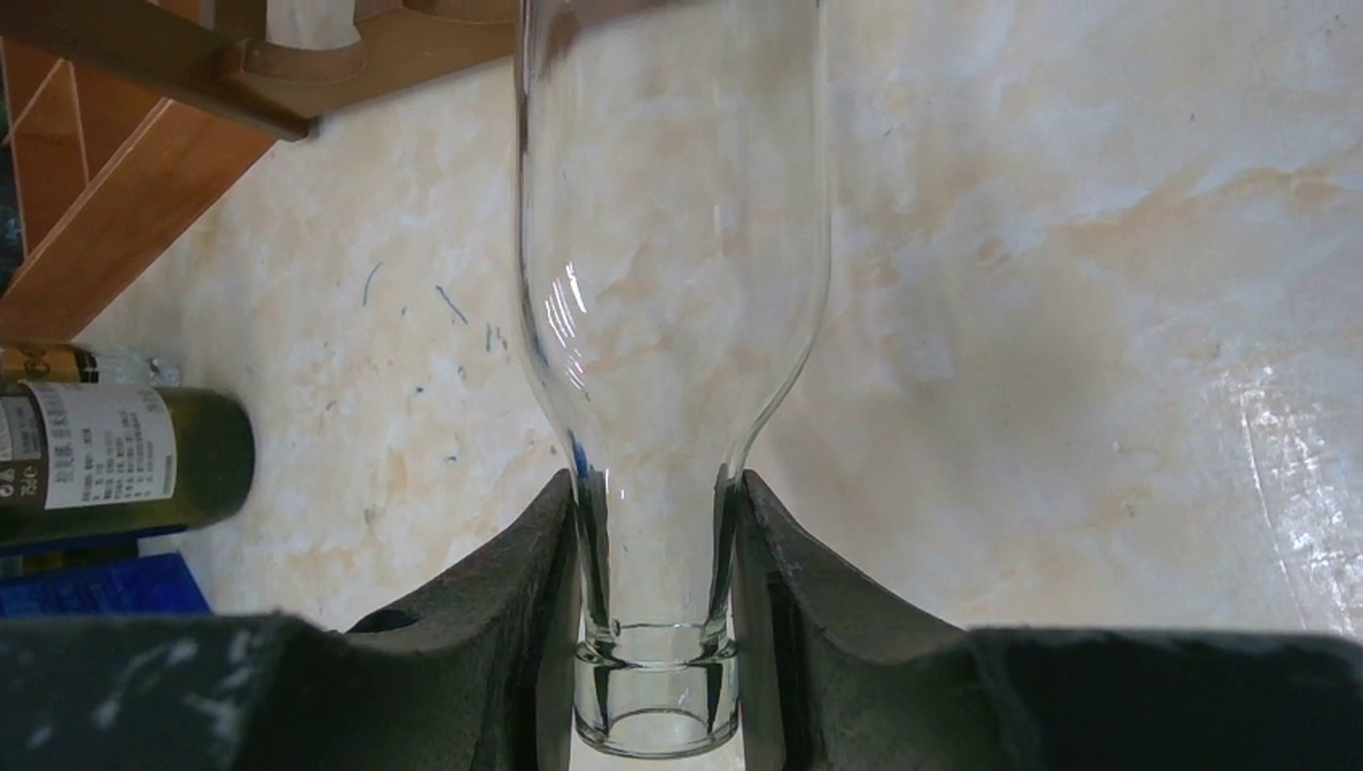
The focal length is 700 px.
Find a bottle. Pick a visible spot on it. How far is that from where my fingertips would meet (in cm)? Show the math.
Where the fingertips would meet: at (663, 486), depth ≈ 14.9 cm
Bottle: at (126, 456), depth ≈ 30.1 cm
Ahead = object depth - fingertip depth = 30.1 - 14.9 = 15.2 cm
Right of the fingertips ≈ -24.0 cm
Down from the fingertips ≈ 0.9 cm
Total distance = √(ahead² + right² + down²) = √(15.2² + (-24.0)² + 0.9²) = 28.4 cm
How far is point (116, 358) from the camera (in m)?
0.37
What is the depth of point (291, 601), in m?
0.33
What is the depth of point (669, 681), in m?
0.12
